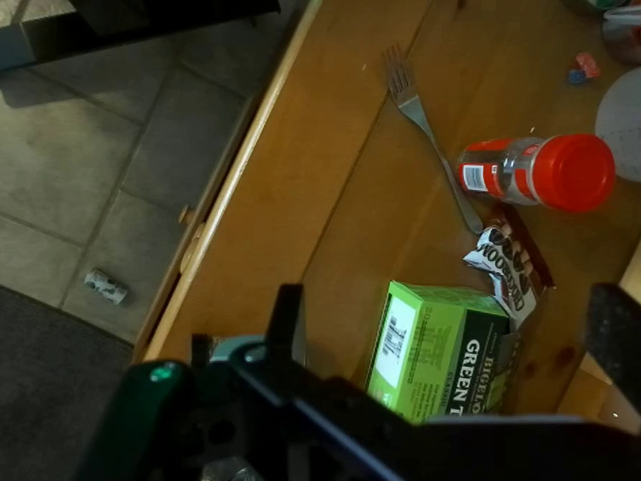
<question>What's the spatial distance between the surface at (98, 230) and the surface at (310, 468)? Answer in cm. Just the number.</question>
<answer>128.0</answer>
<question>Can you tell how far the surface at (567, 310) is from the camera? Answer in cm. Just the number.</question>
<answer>53.0</answer>
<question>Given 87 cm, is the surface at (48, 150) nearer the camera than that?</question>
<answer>Nope</answer>
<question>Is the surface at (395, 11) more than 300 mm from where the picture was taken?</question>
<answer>Yep</answer>
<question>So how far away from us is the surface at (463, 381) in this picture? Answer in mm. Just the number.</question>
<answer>417</answer>
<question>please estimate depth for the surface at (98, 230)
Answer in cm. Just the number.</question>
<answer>126.7</answer>
